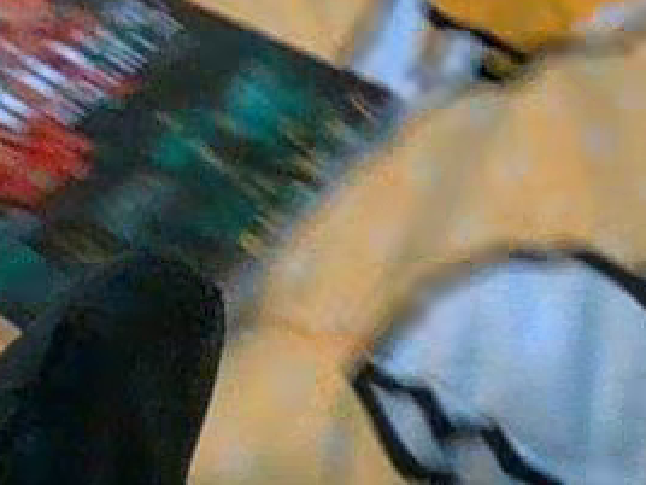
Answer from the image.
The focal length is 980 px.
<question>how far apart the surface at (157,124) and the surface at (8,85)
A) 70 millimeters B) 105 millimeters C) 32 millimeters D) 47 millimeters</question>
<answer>A</answer>
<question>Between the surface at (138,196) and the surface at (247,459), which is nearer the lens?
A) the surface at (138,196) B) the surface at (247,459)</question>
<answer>B</answer>
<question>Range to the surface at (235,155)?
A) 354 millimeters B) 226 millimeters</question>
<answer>A</answer>
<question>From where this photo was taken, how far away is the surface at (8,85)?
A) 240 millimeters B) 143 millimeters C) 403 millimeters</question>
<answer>C</answer>
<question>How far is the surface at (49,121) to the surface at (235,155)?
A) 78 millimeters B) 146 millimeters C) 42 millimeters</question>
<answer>A</answer>
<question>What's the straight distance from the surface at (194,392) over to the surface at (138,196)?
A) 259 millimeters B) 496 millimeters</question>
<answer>A</answer>
